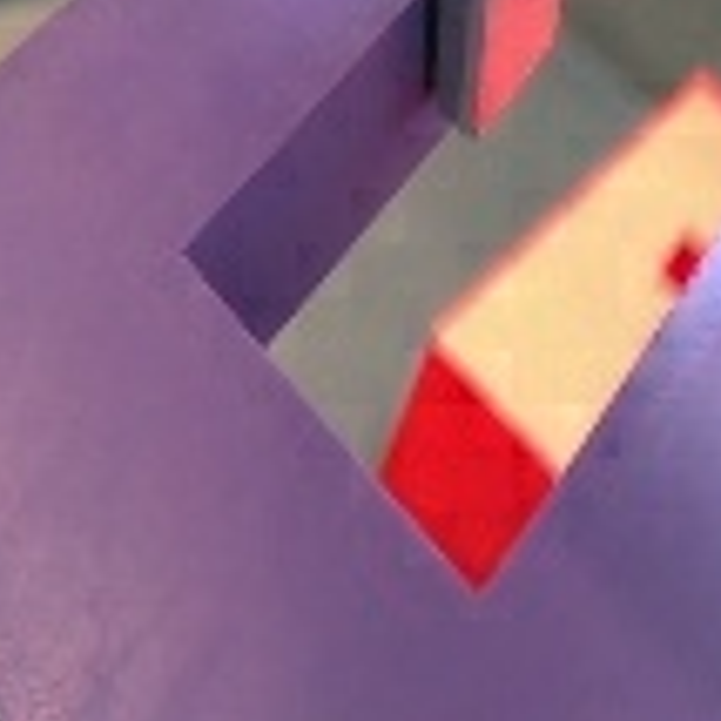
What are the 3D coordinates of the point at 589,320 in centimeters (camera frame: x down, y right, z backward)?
(-1.0, 7.2, -33.3)

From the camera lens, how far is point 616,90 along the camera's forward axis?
551 mm

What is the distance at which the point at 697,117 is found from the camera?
442 millimetres

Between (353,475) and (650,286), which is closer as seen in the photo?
(353,475)

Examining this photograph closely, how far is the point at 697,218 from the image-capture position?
1.292ft

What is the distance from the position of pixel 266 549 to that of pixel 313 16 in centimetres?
4.6

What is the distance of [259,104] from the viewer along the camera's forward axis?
11.0 centimetres

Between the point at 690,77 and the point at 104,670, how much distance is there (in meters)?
0.507

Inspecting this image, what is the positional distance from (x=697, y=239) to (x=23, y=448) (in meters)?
0.331

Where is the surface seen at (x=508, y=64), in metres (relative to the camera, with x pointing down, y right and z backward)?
(-0.027, 0.018, -0.124)

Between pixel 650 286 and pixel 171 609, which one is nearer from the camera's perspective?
pixel 171 609

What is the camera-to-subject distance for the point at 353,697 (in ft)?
0.287

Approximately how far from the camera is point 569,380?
31.3cm

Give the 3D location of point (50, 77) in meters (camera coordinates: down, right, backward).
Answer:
(-0.023, -0.034, -0.111)

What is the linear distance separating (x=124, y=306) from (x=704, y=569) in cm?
5.5

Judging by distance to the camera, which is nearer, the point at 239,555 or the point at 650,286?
the point at 239,555

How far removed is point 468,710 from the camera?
0.286 feet

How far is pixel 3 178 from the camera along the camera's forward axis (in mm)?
106

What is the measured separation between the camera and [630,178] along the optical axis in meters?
0.394

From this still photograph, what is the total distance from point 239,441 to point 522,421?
0.206 metres

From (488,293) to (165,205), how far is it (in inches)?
8.78
